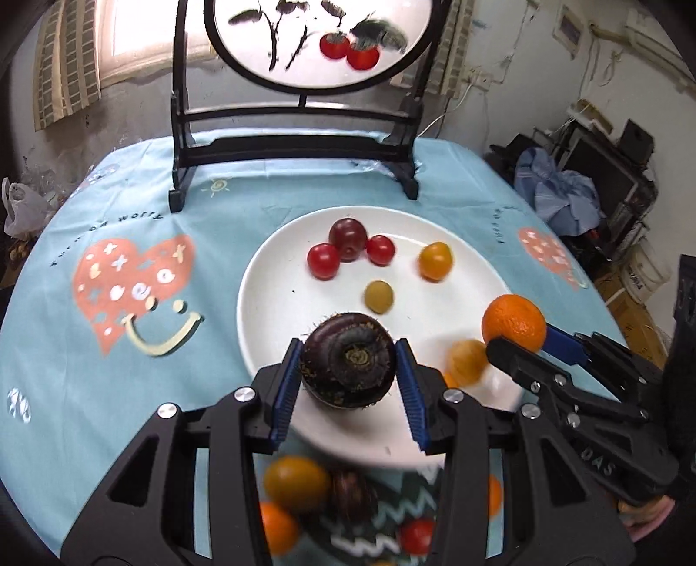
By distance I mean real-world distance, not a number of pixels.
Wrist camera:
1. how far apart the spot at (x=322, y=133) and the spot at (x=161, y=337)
341 millimeters
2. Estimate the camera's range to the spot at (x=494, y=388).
189 millimeters
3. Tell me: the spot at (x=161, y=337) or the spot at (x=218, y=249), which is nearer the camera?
the spot at (x=161, y=337)
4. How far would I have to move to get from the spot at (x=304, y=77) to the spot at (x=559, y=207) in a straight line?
995 millimeters
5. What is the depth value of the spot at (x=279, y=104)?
297 millimeters
